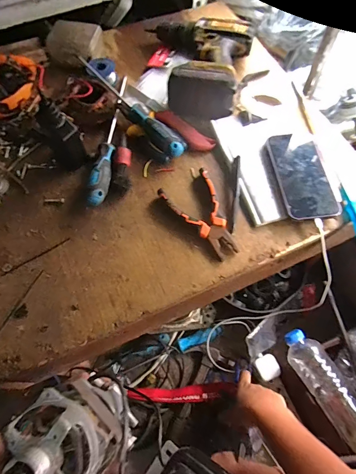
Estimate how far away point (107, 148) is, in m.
0.551
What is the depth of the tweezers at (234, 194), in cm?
51.4
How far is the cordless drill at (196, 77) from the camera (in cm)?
61.1
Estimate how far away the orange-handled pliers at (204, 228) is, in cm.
49.9
